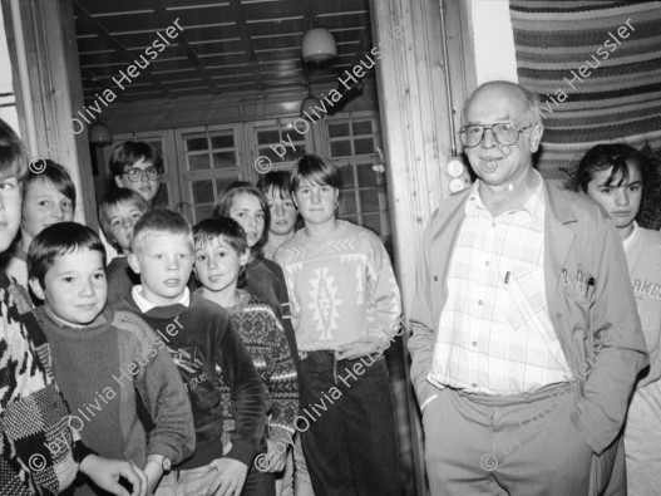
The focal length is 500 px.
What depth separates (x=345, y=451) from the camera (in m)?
2.61

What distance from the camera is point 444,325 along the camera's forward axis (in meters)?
1.94

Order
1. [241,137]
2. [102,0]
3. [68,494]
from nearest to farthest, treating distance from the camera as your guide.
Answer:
[68,494] < [102,0] < [241,137]

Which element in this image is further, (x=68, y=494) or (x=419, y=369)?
(x=419, y=369)

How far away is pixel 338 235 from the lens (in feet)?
9.03

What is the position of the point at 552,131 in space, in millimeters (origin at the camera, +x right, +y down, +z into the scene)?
(1138, -597, 2567)

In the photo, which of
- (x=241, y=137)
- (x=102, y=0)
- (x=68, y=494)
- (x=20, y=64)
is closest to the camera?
(x=68, y=494)

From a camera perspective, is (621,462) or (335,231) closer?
(621,462)

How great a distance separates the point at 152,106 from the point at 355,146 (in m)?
3.97

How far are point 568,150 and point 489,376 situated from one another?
1.41 metres

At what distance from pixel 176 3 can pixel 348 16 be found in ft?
6.70

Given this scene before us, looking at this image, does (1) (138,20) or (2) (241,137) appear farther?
(2) (241,137)

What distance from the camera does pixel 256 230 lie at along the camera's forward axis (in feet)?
9.01

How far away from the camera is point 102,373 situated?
169 centimetres

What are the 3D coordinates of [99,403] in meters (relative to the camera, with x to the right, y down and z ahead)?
(-0.77, 0.52, 1.67)

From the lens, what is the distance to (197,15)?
5.90m

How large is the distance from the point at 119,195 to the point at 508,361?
212cm

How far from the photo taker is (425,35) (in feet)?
8.28

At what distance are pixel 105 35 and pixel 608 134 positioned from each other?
600cm

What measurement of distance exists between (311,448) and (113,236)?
154 centimetres

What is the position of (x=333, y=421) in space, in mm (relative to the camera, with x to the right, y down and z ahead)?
(13, 885, 2570)

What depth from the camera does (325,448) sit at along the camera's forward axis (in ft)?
8.43

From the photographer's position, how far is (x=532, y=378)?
1.72 m
